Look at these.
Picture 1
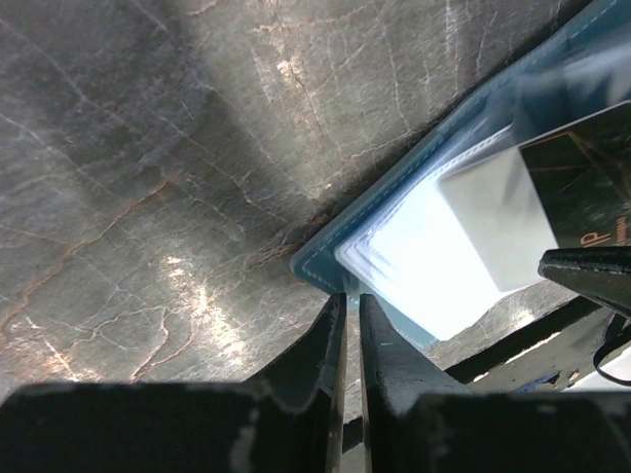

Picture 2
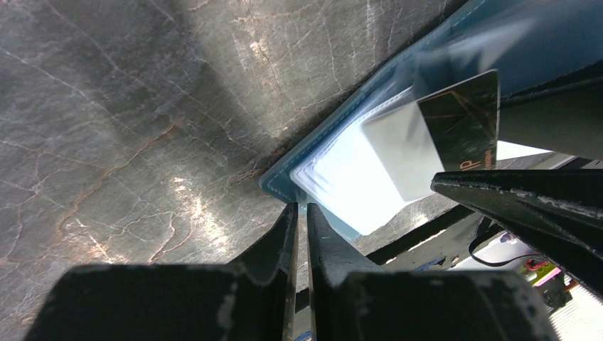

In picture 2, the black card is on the right.
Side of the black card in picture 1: right.
